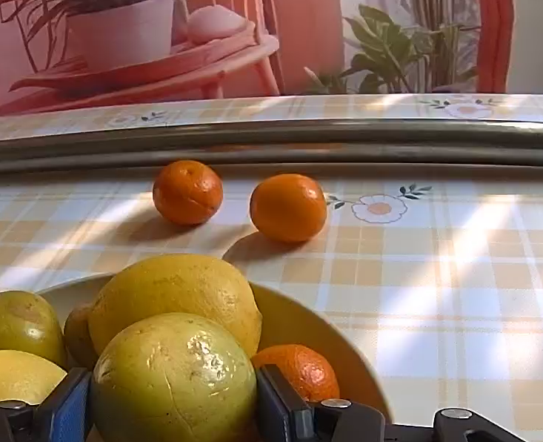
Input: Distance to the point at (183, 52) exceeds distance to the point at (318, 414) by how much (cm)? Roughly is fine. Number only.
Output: 61
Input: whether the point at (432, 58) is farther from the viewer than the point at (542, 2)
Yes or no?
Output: No.
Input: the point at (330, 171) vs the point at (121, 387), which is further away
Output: point at (330, 171)
